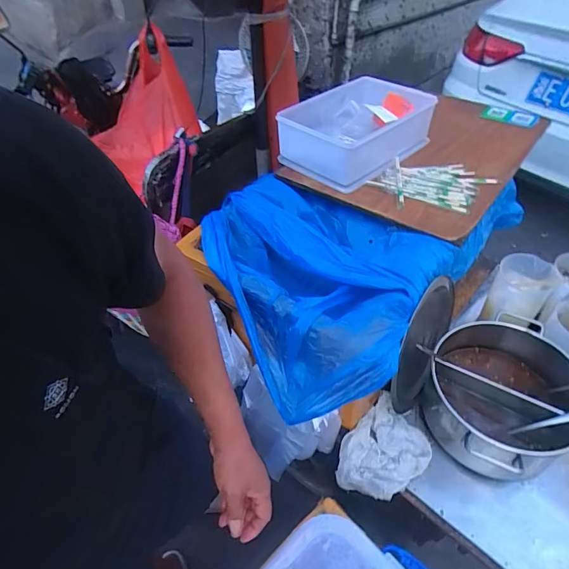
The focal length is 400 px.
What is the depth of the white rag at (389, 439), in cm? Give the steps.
Opposite edges: (413, 414), (346, 490)
Real span ~ 21.9 cm
Apparent span = sqrt((413 - 346)**2 + (490 - 414)**2) = 101 px
Distance from the camera = focal length * real span / apparent span = 400 * 21.9 / 101 = 86.7 cm
